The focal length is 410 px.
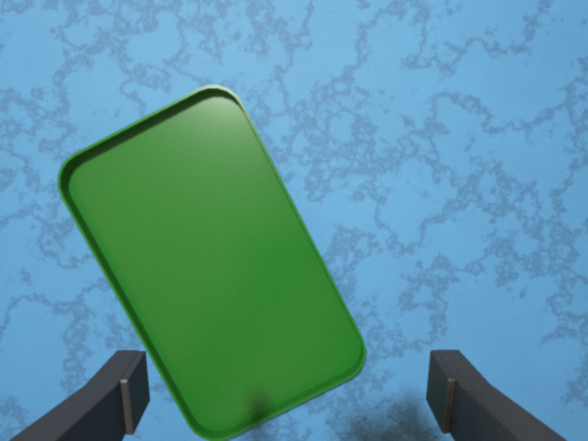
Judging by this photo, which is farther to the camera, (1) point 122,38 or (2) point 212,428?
(2) point 212,428

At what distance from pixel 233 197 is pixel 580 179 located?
0.890ft

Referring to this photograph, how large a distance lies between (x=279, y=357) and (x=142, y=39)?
267 millimetres

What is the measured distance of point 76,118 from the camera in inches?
12.47

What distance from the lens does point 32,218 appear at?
0.322 metres

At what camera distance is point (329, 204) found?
12.75 inches

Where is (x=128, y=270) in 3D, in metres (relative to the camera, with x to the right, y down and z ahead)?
(-0.130, 0.039, 0.323)

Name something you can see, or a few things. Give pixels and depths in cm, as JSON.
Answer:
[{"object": "tray", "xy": [212, 263], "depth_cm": 32.3}]

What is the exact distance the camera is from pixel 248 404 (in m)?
0.333

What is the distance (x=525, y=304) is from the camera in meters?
0.332

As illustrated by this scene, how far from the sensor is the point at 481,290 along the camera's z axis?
0.330 m

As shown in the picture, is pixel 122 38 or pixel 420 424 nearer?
pixel 122 38

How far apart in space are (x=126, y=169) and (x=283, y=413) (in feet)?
0.759

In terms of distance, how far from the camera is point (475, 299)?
331mm

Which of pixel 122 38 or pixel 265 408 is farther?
pixel 265 408

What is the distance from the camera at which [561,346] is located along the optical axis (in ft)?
1.098

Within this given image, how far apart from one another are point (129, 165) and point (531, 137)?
312mm

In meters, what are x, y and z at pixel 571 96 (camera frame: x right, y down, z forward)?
(0.214, -0.095, 0.319)
